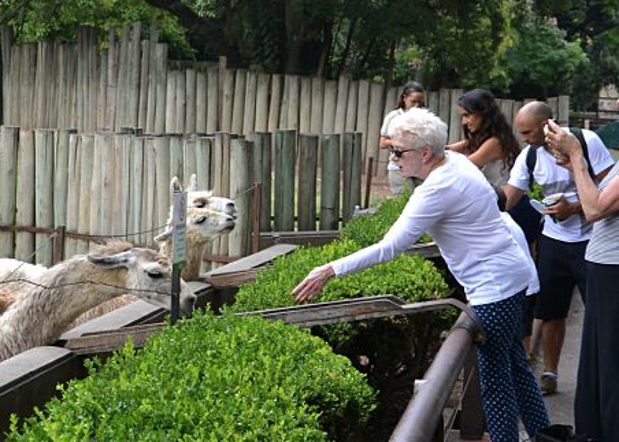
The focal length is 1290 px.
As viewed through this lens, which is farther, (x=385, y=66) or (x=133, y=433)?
(x=385, y=66)

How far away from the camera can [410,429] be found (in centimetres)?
406

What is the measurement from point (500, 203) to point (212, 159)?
4.70 meters

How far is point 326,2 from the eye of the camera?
91.0 feet

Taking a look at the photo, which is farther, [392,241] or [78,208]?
[78,208]

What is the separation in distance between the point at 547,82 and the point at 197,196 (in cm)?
3478

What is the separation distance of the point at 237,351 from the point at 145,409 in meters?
1.14

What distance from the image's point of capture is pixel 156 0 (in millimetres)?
30454

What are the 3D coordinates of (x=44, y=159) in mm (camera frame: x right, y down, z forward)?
(-2791, -651, 13544)

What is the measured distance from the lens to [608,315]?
238 inches

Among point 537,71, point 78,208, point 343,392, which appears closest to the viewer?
point 343,392

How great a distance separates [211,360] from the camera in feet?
17.7

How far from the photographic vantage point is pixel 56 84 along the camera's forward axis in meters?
31.1

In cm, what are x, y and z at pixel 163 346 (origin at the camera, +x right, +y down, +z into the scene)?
(-64, 55, 565)

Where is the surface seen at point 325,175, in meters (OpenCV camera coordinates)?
(0.17, -0.49, 14.04)

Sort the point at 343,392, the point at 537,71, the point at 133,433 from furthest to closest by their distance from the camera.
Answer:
the point at 537,71 > the point at 343,392 > the point at 133,433

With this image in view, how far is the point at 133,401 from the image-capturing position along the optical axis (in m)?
4.59

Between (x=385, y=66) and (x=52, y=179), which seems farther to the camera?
(x=385, y=66)

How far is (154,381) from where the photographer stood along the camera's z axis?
4909 millimetres

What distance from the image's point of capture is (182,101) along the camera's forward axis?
28.2m

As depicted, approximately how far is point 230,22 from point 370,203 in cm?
1372

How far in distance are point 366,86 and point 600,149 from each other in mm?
17035

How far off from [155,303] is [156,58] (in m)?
22.0
